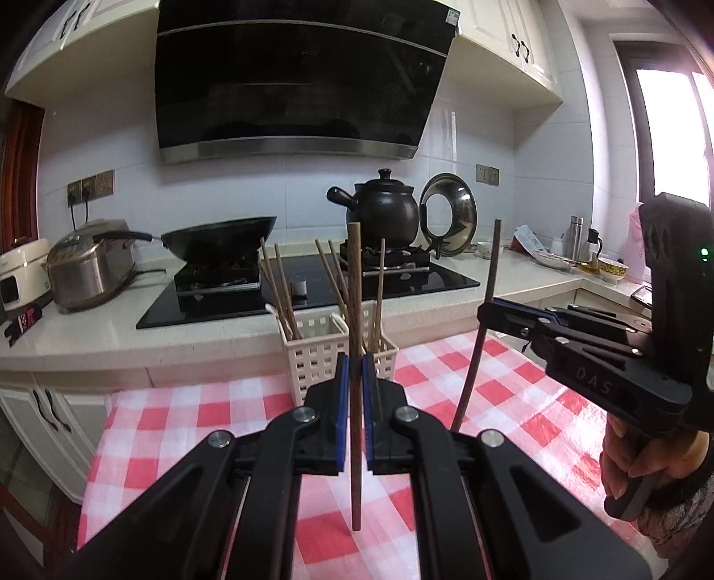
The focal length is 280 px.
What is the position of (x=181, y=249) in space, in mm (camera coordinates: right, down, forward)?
(-390, -100, 523)

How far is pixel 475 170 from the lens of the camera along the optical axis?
3.834 feet

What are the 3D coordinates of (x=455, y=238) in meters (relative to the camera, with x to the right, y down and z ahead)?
(0.354, -0.195, 0.919)

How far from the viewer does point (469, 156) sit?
3.717ft

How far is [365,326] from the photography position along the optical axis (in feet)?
1.389

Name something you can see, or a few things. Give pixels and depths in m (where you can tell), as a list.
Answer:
- counter (103, 339)
- brown chopstick (355, 312): 0.126 m
- checked cloth (188, 428): 0.322 m
- white basket (333, 351)

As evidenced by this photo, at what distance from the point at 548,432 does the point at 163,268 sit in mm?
1150

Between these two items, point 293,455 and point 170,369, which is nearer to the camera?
point 293,455

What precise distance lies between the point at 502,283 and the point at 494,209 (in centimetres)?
79.5

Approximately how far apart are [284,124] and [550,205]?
1.264 metres

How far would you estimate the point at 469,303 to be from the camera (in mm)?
568

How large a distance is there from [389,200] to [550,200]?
1004 millimetres

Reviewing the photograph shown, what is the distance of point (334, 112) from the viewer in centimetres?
73.4

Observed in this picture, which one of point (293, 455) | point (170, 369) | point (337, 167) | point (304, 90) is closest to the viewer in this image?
point (293, 455)

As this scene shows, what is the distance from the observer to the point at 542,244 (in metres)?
1.181

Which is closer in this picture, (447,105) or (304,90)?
(304,90)

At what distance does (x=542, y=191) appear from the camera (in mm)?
1115

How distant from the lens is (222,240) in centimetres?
53.4
